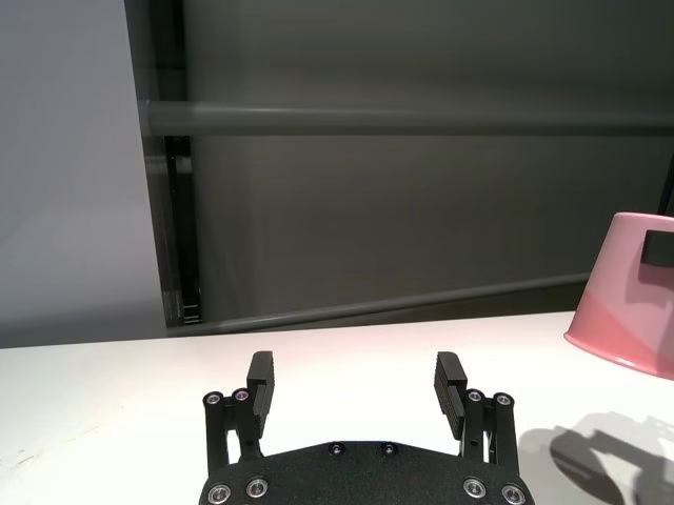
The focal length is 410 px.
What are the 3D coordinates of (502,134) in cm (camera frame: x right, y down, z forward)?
(30.9, -21.5, 74.9)

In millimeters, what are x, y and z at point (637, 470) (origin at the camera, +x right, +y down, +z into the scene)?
(220, 158, 296)

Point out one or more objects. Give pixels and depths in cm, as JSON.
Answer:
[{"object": "horizontal grey rail", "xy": [400, 118], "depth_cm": 66.4}, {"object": "cup", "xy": [632, 300], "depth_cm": 22.1}]

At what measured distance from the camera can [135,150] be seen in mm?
435

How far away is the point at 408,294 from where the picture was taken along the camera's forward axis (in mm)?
1047

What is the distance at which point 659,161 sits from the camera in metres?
1.174

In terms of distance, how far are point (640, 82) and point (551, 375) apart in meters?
1.056

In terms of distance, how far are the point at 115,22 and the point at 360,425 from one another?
0.434m

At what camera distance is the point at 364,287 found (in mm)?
1000

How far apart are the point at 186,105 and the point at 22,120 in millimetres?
209

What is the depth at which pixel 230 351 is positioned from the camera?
429mm

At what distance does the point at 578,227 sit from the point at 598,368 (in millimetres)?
880

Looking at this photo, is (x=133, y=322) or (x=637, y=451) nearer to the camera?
(x=637, y=451)

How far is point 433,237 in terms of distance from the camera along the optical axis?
39.95 inches

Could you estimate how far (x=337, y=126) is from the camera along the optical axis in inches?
25.22

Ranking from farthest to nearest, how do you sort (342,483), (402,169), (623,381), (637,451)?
(402,169)
(623,381)
(637,451)
(342,483)

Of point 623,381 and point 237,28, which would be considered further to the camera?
point 237,28

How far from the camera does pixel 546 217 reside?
1.110 meters
